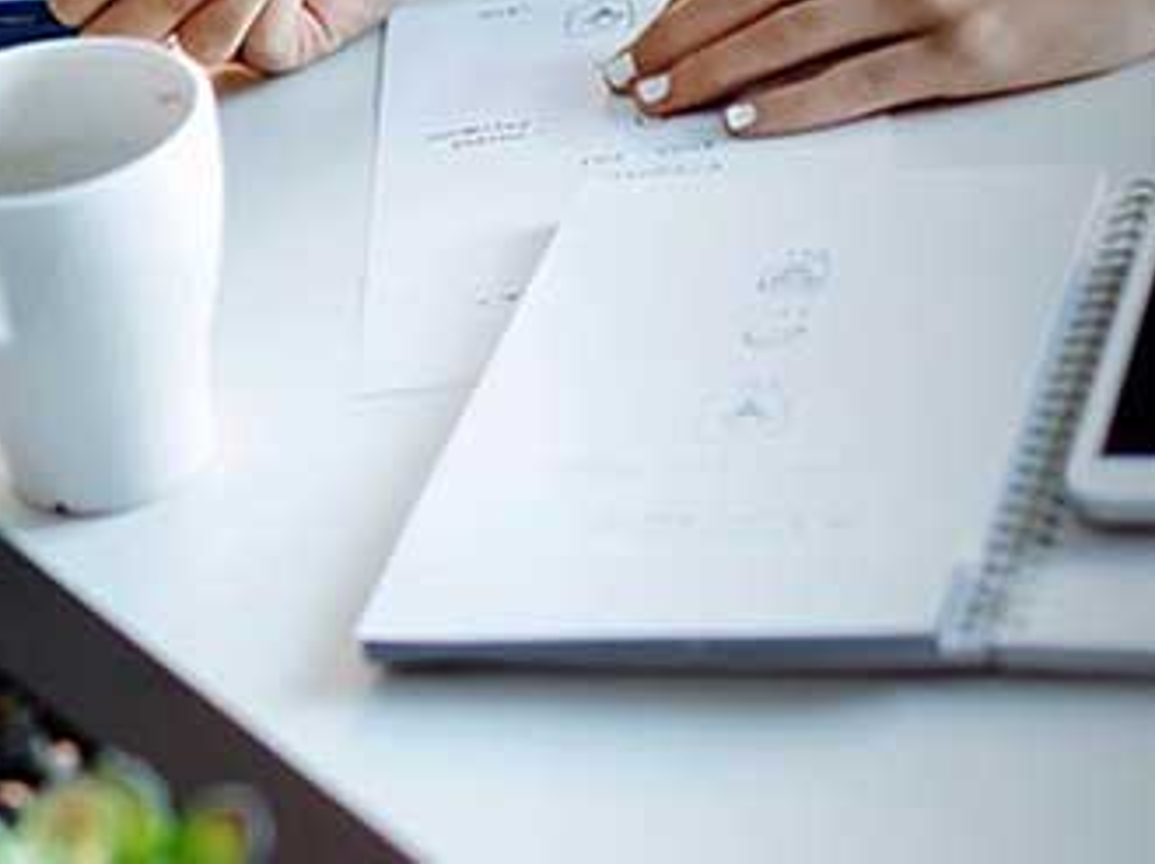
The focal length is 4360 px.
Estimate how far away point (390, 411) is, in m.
1.13
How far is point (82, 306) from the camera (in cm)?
105.3
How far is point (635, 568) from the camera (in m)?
1.04
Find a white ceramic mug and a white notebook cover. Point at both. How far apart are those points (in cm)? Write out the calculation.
White ceramic mug: at (61, 260), depth: about 104.3 cm
White notebook cover: at (925, 466), depth: about 105.0 cm
Offset across the image: about 21.3 cm
Depth offset = 105.0 - 104.3 = 0.7 cm
Distance = sqrt(offset across the image^2 + depth offset^2) = sqrt(21.3^2 + 0.7^2) = 21.3 cm
